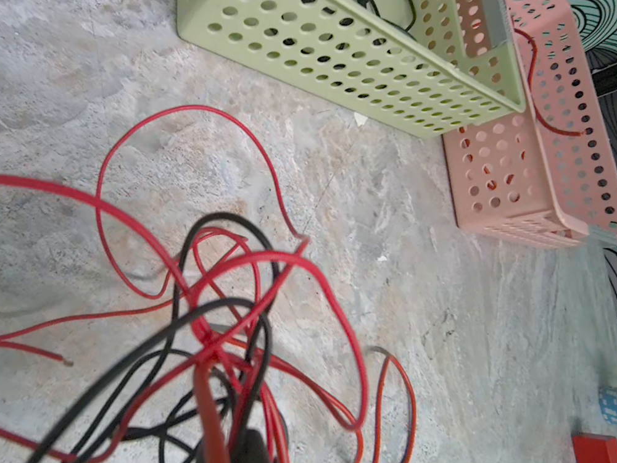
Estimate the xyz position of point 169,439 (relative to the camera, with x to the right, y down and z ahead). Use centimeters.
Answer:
(-6.7, 9.1, 19.1)

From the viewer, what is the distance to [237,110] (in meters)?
0.263

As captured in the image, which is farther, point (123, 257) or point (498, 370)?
point (498, 370)

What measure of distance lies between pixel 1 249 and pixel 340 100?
0.824 feet

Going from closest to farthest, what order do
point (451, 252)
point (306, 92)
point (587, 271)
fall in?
point (306, 92) < point (451, 252) < point (587, 271)

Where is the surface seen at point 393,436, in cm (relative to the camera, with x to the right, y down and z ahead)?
(5.4, 12.9, 30.4)

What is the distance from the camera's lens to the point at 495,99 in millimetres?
340

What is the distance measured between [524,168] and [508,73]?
76 mm

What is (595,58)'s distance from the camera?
823 millimetres

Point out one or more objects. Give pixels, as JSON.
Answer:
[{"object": "red cable", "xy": [215, 449]}]

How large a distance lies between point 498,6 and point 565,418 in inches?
15.56

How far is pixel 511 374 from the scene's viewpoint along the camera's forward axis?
17.25 inches

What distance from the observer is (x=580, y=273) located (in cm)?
63.6

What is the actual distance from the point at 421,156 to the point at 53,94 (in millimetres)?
323

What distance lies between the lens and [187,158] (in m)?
0.229

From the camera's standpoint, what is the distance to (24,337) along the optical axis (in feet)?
0.510

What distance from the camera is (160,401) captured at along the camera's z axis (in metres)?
0.192

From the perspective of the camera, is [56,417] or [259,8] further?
[259,8]
